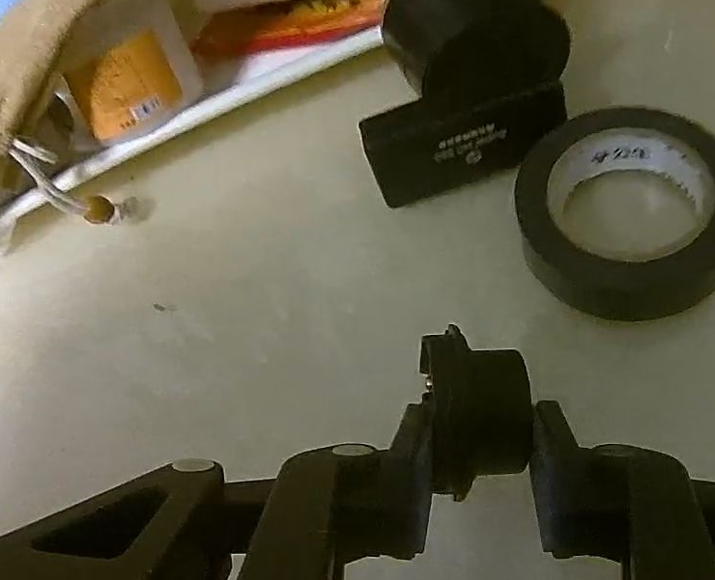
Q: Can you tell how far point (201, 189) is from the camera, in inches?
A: 11
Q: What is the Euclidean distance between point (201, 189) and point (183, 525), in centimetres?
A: 22
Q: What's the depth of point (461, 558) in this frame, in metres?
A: 0.19
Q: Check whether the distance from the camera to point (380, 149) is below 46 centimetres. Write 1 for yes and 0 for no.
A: 1
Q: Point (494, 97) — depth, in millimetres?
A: 226
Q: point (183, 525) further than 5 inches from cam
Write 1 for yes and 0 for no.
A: 0
